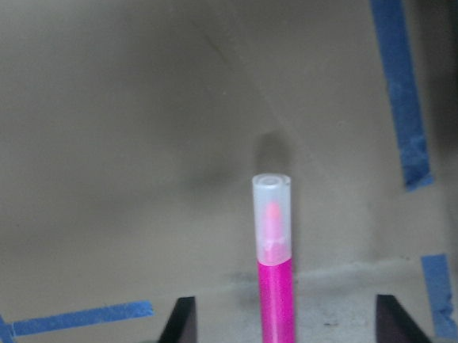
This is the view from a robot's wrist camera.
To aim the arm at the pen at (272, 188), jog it 0.2 inches left and 2.1 inches up.
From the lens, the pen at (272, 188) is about 5.9 inches away.
